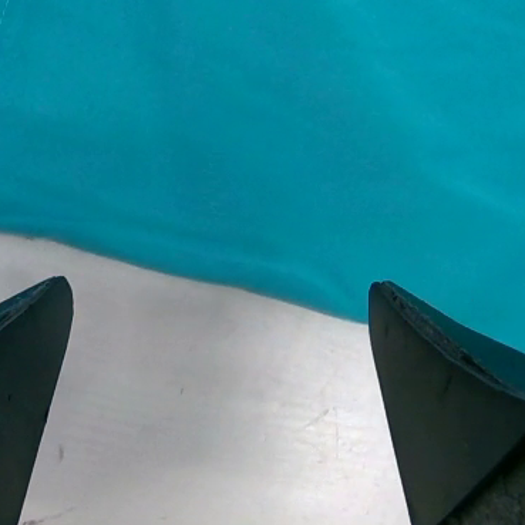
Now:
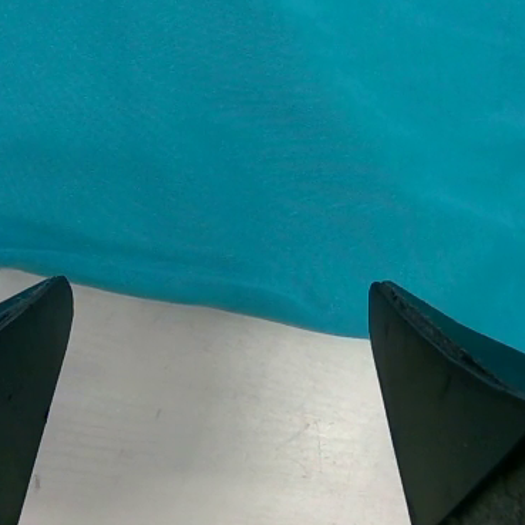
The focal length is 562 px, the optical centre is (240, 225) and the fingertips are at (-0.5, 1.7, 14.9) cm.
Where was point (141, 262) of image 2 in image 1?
[170, 239]
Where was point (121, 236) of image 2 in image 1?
[153, 212]
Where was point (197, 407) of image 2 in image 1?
[219, 387]
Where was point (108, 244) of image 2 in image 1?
[140, 219]
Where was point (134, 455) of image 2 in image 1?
[155, 432]
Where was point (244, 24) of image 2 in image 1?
[283, 8]
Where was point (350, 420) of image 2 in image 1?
[369, 408]
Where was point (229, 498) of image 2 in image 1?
[245, 480]
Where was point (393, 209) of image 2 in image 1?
[419, 200]
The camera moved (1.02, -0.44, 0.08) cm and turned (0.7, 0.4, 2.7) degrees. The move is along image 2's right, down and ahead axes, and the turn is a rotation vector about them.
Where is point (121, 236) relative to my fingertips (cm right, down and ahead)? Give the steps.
Same point in image 1: (153, 212)
Lens distortion: small
Corrected for the turn = (153, 212) rotated by (-0.7, -0.4, -2.7) degrees = (149, 223)
Parallax in x = 149 - 121 = 28 px
Pixels from centre = 149 - 240 = -91 px
Depth = (focal length · move right - pixels from centre · move ahead) / parallax = (562 · 1.02 - (-91) · 0.08) / 28 = (573.24 - (-7.28)) / 28 = 580.52 / 28 = 20.7 cm
Right of the camera = (x - centre x) · depth / focal length = (121 - 240) · 20.7 / 562 = -4.4 cm
Down from the camera = (y - centre y) · depth / focal length = (236 - 225) · 20.7 / 562 = 0.4 cm
From the fingertips = (right, down, depth) - fingertips = (-4.4, 0.4, 20.7) - (-0.5, 1.7, 14.9) = (-3.9, -1.3, 5.8) cm
Between the fingers? no
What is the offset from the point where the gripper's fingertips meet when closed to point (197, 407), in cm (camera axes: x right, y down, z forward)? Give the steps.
Same point in image 1: (219, 387)
Lens distortion: small
Corrected for the turn = (219, 387) rotated by (-0.7, -0.4, -2.7) degrees = (223, 395)
Parallax in x = 223 - 197 = 26 px
Pixels from centre = 223 - 240 = -17 px
Depth = (focal length · move right - pixels from centre · move ahead) / parallax = (562 · 1.02 - (-17) · 0.08) / 26 = (573.24 - (-1.36)) / 26 = 574.6 / 26 = 22.1 cm
Right of the camera = (x - centre x) · depth / focal length = (197 - 240) · 22.1 / 562 = -1.7 cm
Down from the camera = (y - centre y) · depth / focal length = (407 - 225) · 22.1 / 562 = 7.2 cm
From the fingertips = (right, down, depth) - fingertips = (-1.7, 7.2, 22.1) - (-0.5, 1.7, 14.9) = (-1.2, 5.5, 7.2) cm
Between the fingers? no
